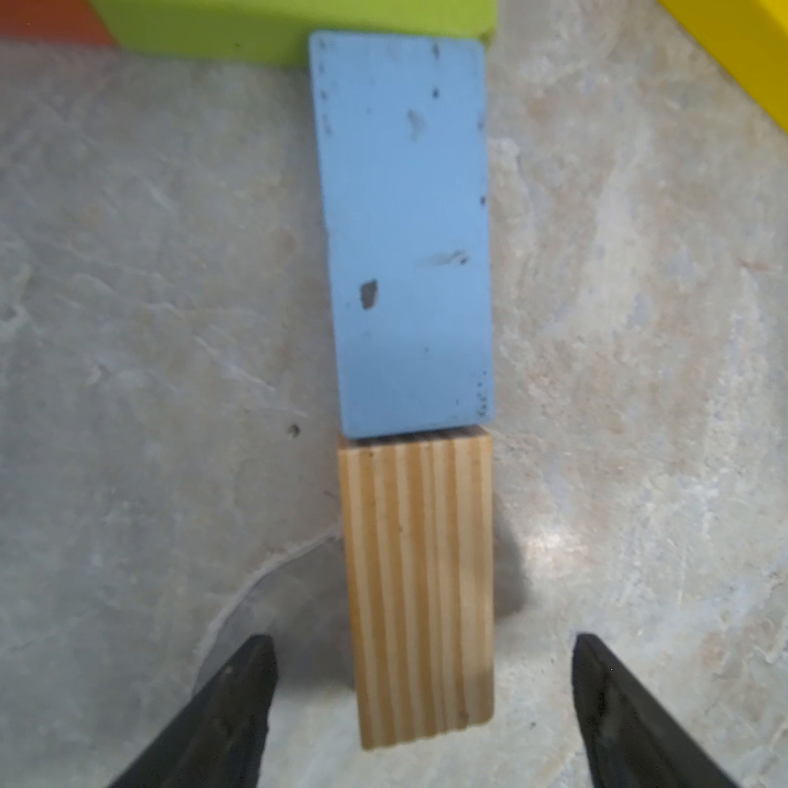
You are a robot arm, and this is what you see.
end effector to the green block at <295, 27> axial (centimetres): 2.1
L/R offset from the gripper to the green block at <295, 27> (centimetres; count right as positive): -2.0
remaining fingertip advance to the light blue block at <408, 232> (centimetres): 1.5
gripper-frame in-plane fingertip move to the light blue block at <408, 232> (centimetres; count right and down as positive): (-0.3, -7.8)
the plain wood block at <418, 586> separation from fingertips (centimetres): 2.0
Own-frame vertical gripper shift toward the green block at <295, 27>: up
